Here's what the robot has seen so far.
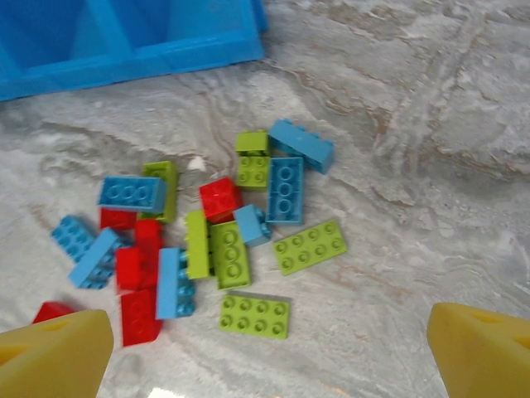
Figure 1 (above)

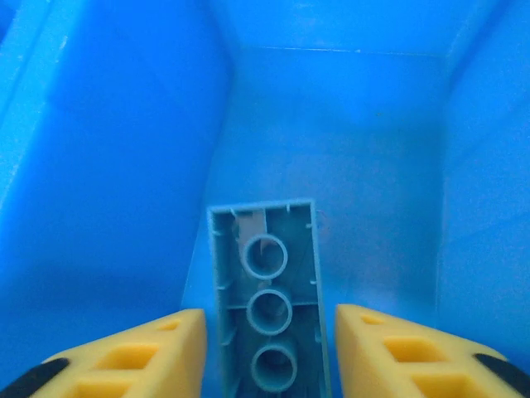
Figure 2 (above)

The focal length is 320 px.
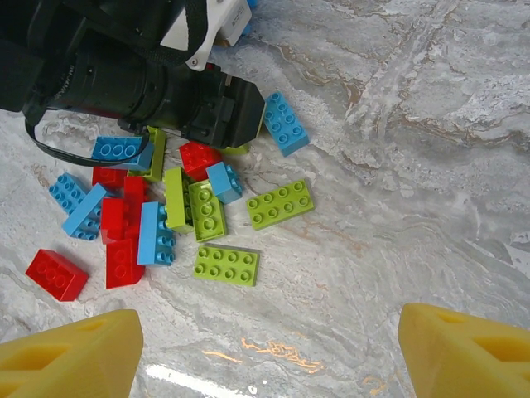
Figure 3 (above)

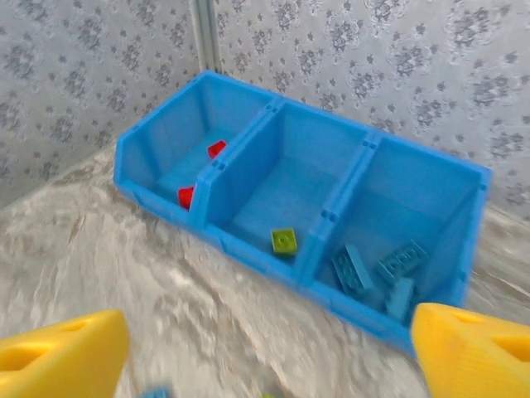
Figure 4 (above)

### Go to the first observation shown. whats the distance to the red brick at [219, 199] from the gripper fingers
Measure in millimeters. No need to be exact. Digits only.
216

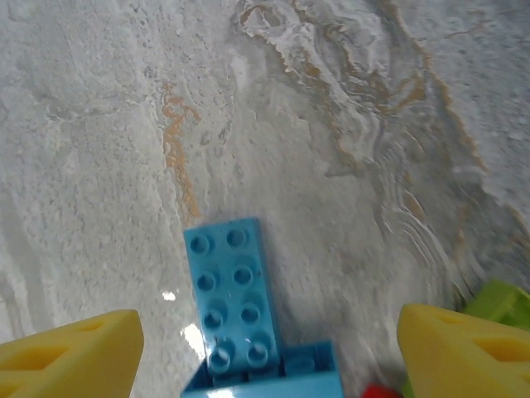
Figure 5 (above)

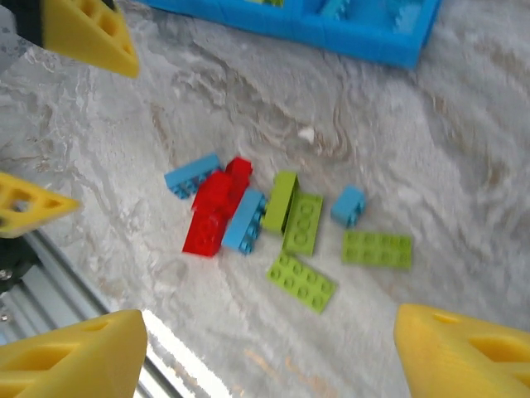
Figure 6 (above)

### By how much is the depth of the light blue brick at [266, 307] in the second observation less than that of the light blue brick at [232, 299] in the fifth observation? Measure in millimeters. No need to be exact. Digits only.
36

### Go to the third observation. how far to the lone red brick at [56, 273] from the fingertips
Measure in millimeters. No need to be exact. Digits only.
351

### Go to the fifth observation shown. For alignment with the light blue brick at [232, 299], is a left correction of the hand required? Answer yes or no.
Yes.

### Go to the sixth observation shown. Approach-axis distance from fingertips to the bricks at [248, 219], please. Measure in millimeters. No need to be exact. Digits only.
216

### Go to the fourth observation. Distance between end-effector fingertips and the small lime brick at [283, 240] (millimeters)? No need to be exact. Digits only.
358

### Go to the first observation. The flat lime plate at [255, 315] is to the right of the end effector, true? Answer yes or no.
No.

